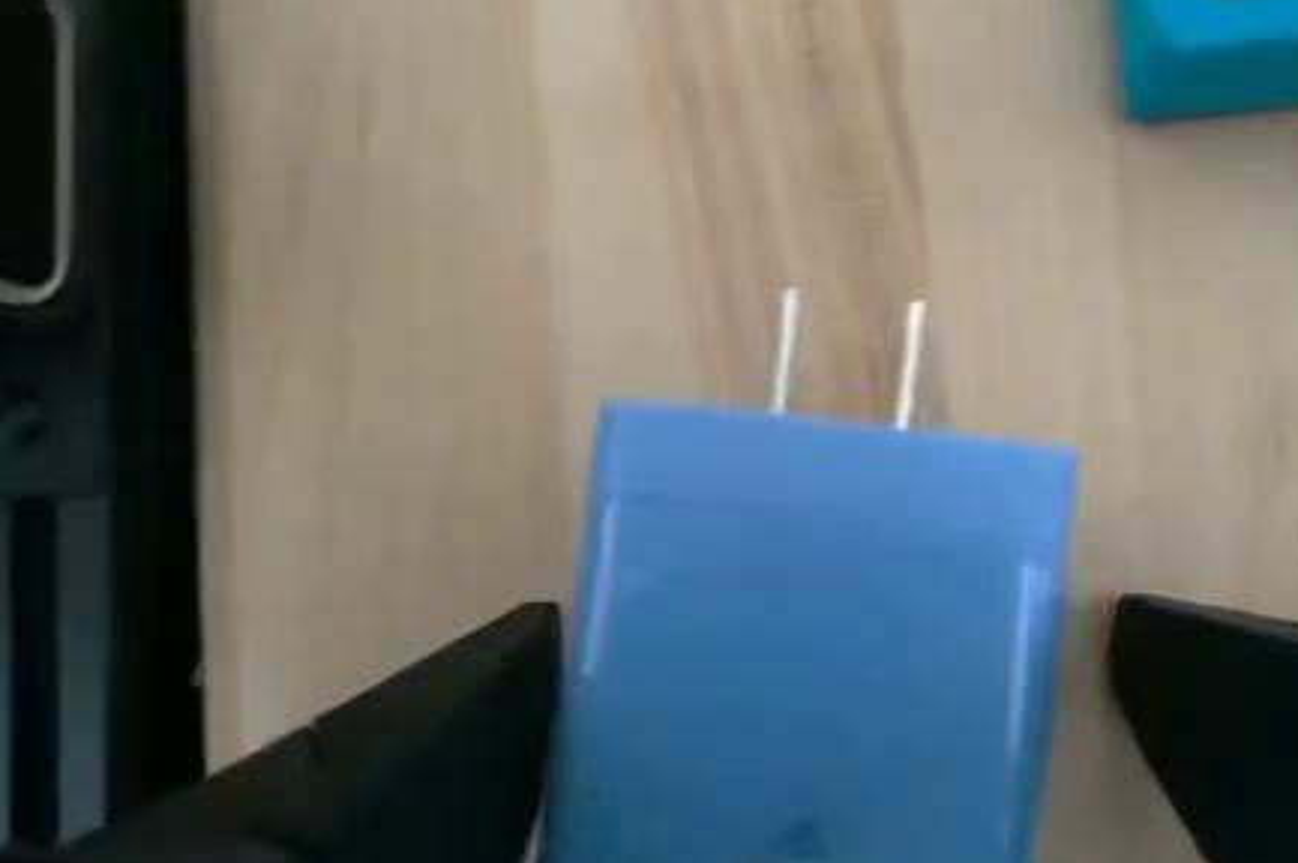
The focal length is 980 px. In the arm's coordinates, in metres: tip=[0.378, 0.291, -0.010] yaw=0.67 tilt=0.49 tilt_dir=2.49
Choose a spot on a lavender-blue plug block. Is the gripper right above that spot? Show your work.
Lavender-blue plug block: at (819, 690)
Going straight down, the gripper lands at: (852, 641)
Gap right in the picture ≈ -0.002 m
Gap up in the picture ≈ -0.003 m
Picture right, in the arm's axes = (cos(yaw), sin(yaw)) = (cos(0.67), sin(0.67)) = (0.784, 0.621)
Picture up, in the arm's axes = (-sin(yaw), cos(yaw)) = (-0.621, 0.784)
Move = gap right × picture right + gap up × picture up = -0.002 × (0.784, 0.621) + (-0.003) × (-0.621, 0.784) = (0.000, -0.004) m
Target = tip + move = (0.378, 0.291) + (0.000, -0.004) = (0.378, 0.287) m
Distance to move = √(0.000² + (-0.004)²) = 0.004 m
Lined up (within 0.02 m)? 0.004 < 0.02, so yes
